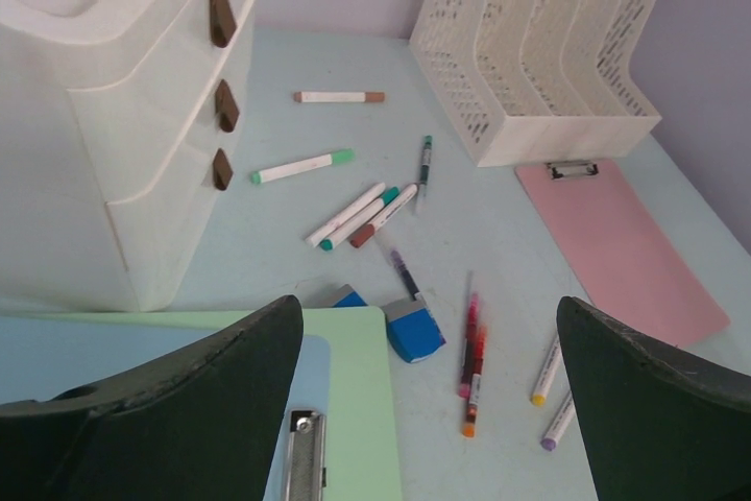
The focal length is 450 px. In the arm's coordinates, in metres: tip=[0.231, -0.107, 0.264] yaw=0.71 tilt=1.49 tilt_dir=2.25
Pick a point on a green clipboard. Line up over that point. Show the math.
Green clipboard: at (362, 438)
Spot straight below the gripper: (314, 448)
Offset right in the picture ~ 0.038 m
Offset up in the picture ~ 0.011 m
Picture right, in the arm's axes = (cos(yaw), sin(yaw)) = (cos(0.71), sin(0.71)) = (0.758, 0.652)
Picture up, in the arm's axes = (-sin(yaw), cos(yaw)) = (-0.652, 0.758)
Move = offset right * picture right + offset up * picture up = 0.038 * (0.758, 0.652) + 0.011 * (-0.652, 0.758) = (0.022, 0.033) m
Goal = tip + move = (0.231, -0.107) + (0.022, 0.033) = (0.253, -0.074) m
Distance to move = sqrt(0.022**2 + 0.033**2) = 0.040 m
Already lined up (within 0.02 m)? 0.040 >= 0.02, so no
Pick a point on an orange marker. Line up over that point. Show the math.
Orange marker: at (482, 329)
Spot straight below the gripper: (314, 448)
Offset right in the picture ~ 0.158 m
Offset up in the picture ~ 0.130 m
Picture right, in the arm's axes = (cos(yaw), sin(yaw)) = (cos(0.71), sin(0.71)) = (0.758, 0.652)
Picture up, in the arm's axes = (-sin(yaw), cos(yaw)) = (-0.652, 0.758)
Move = offset right * picture right + offset up * picture up = 0.158 * (0.758, 0.652) + 0.130 * (-0.652, 0.758) = (0.035, 0.202) m
Goal = tip + move = (0.231, -0.107) + (0.035, 0.202) = (0.266, 0.095) m
Distance to move = sqrt(0.035**2 + 0.202**2) = 0.205 m
Already lined up (within 0.02 m)? 0.205 >= 0.02, so no
